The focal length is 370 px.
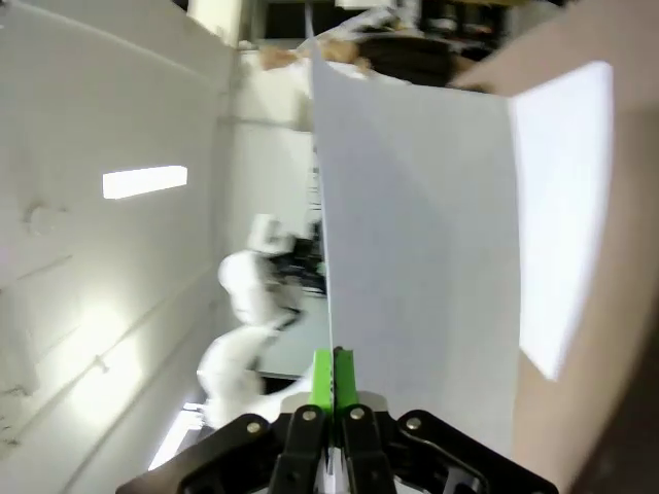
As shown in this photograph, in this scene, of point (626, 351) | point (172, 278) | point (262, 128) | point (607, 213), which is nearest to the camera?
point (626, 351)

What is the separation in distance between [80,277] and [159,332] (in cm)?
124.7

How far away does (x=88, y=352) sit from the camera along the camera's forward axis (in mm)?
2199

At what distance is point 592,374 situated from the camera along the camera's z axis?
0.787ft

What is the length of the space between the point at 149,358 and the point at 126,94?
7.528 ft

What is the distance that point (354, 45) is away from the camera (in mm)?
1928

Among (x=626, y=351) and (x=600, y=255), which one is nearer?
(x=626, y=351)

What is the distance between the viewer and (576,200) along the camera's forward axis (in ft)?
0.957

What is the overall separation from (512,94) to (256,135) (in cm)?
454.0

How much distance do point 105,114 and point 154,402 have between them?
2.600 m

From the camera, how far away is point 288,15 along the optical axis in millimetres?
4215

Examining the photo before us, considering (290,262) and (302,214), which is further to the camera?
(302,214)

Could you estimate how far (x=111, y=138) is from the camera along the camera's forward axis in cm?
233.1

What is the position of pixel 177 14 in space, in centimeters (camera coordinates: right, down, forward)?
(-145.7, -229.3, 276.0)

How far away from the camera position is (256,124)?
4.553 m

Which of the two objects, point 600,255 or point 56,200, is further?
point 56,200

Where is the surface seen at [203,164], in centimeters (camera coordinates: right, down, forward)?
(-147.0, -106.8, 398.8)

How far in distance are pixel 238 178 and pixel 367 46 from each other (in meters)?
3.173

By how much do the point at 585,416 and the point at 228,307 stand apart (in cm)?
503.1

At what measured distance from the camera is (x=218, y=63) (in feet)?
12.775

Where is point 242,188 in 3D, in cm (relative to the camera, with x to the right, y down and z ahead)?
(-118.3, -90.9, 476.9)

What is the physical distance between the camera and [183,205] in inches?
143.83

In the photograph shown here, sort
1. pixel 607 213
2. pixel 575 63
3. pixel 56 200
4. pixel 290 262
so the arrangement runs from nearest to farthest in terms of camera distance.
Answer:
1. pixel 607 213
2. pixel 575 63
3. pixel 290 262
4. pixel 56 200
